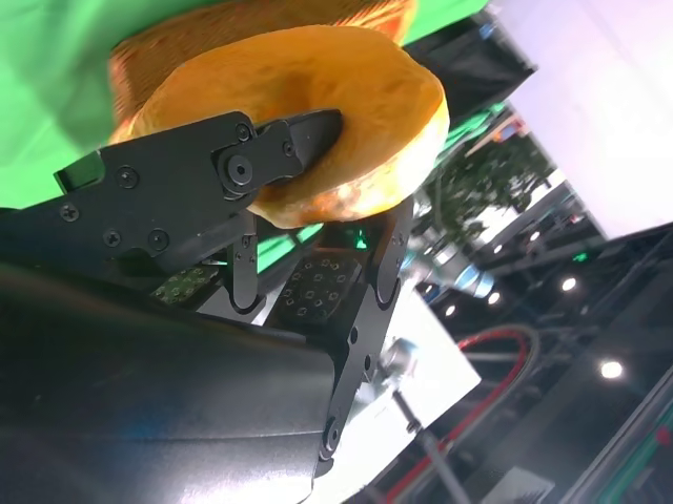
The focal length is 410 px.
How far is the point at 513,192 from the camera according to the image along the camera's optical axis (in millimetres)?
4425

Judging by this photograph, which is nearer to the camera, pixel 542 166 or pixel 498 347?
pixel 542 166

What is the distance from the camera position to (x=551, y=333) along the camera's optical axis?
477.5 cm

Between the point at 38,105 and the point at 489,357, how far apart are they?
559.8cm

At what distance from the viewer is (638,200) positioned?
2281 millimetres

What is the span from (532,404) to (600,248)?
2771 mm

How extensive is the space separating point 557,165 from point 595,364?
226.0 centimetres

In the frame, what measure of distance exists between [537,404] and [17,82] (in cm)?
444.9

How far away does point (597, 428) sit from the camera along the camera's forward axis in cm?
317.0

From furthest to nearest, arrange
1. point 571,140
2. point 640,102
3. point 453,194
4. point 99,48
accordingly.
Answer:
point 453,194
point 571,140
point 640,102
point 99,48

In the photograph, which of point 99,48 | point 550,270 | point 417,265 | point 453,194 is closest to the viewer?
point 99,48

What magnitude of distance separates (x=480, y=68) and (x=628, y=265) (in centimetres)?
485.2

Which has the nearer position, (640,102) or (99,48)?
(99,48)

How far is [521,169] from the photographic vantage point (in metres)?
4.420

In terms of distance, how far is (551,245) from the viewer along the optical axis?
19.627 feet

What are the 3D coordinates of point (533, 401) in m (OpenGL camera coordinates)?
(1.862, -1.471, -3.948)

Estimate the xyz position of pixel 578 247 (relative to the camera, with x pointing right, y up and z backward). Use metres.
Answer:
(3.340, 0.051, -5.730)

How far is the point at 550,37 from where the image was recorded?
229.4 centimetres

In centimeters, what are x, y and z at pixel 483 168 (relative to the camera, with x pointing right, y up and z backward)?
(150.1, 88.1, -435.0)

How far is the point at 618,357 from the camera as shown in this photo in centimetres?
368.5

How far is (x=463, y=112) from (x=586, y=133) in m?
1.746

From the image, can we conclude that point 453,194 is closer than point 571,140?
No

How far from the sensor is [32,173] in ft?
1.148
